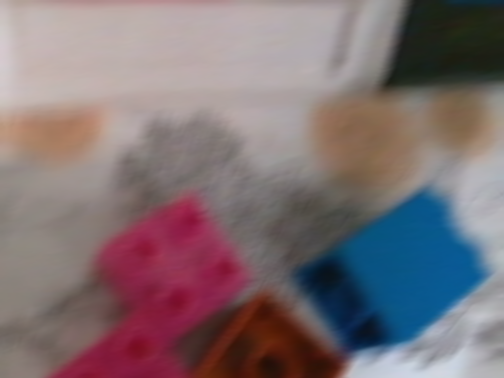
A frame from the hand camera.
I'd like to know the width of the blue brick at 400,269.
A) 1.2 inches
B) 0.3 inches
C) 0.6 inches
A)
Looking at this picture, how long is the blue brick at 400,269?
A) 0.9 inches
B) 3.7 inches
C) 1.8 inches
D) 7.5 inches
C)
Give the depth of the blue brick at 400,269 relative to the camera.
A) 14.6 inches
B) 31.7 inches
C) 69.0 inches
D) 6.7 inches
D)
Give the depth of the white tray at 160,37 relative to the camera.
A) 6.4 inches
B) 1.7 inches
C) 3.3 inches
A)
